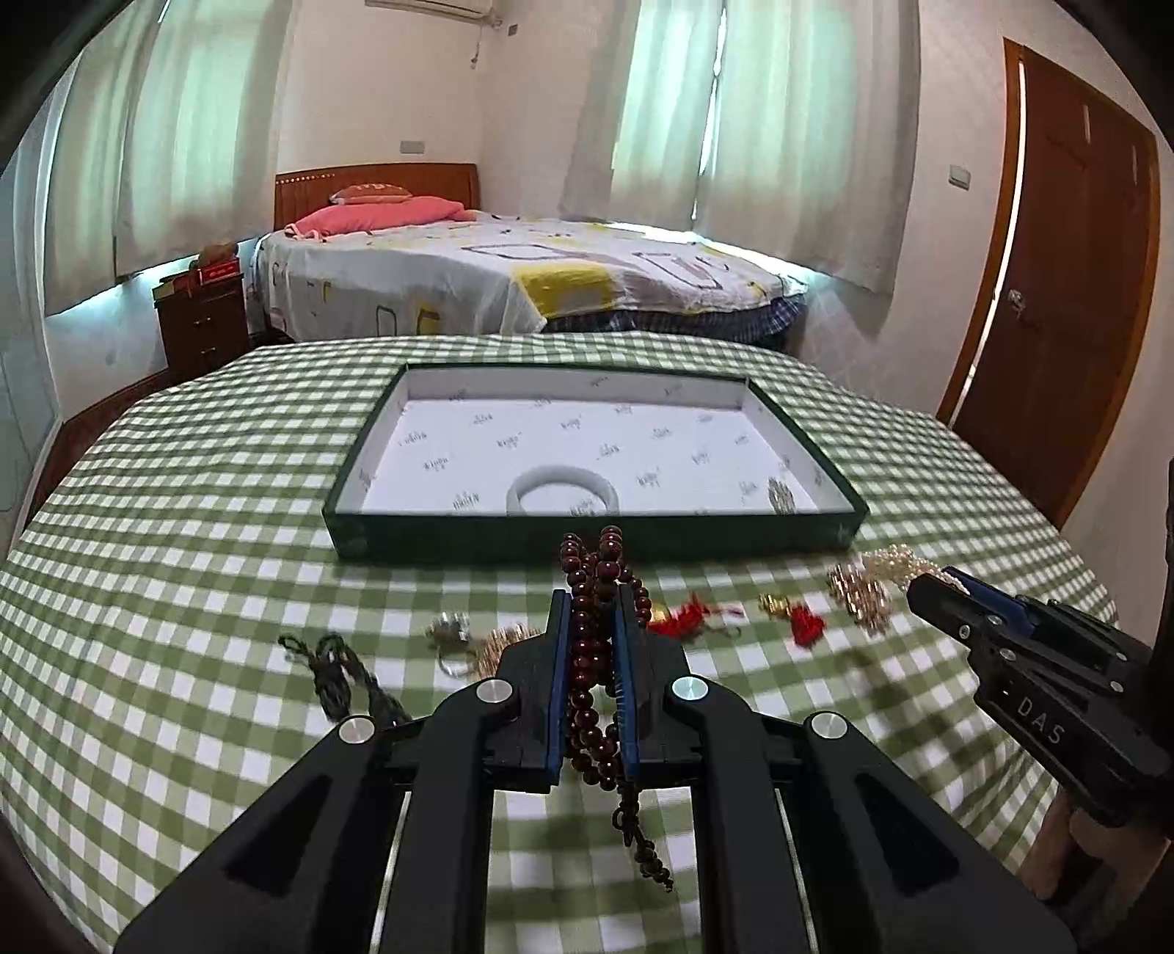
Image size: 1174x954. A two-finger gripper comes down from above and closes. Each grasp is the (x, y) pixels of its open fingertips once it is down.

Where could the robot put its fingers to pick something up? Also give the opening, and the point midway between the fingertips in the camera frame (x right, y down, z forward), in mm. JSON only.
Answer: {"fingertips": [[442, 610], [450, 660]], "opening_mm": 30, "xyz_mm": [-68, 67, 195]}

